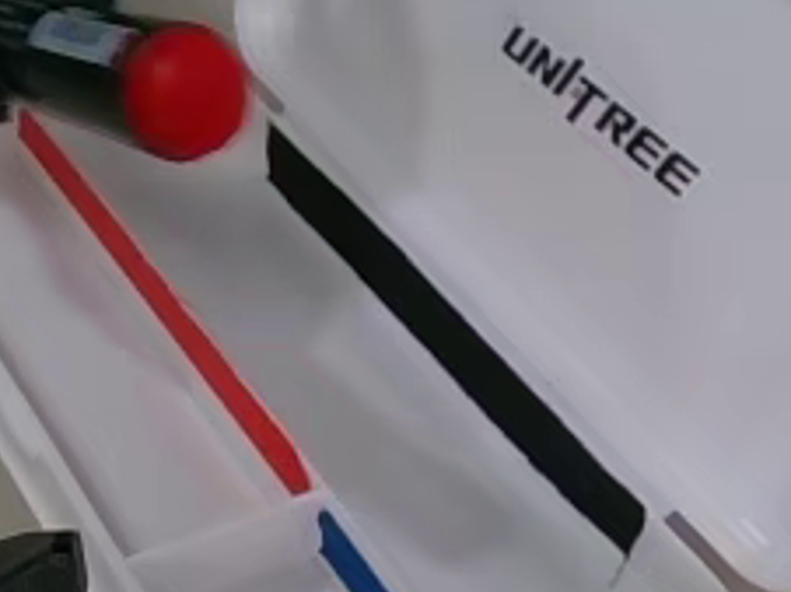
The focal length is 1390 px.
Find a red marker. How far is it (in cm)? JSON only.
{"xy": [169, 85], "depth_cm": 24.0}
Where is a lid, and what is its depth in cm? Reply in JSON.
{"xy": [778, 225], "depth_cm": 23.6}
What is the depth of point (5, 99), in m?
0.261
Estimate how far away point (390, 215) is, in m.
0.295
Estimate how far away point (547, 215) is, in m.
0.272
